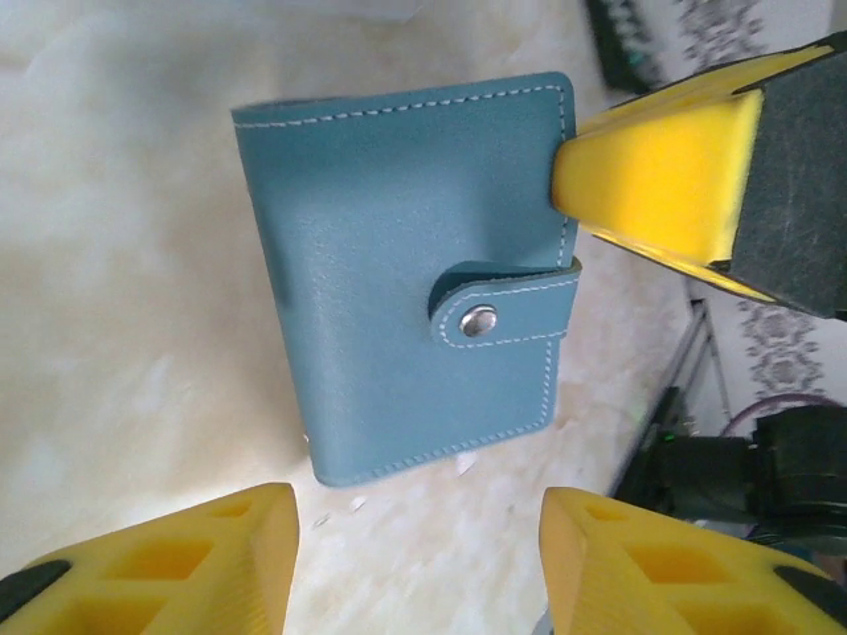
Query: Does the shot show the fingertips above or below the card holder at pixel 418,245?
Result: below
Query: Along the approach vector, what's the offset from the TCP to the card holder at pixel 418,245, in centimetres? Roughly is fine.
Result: 4
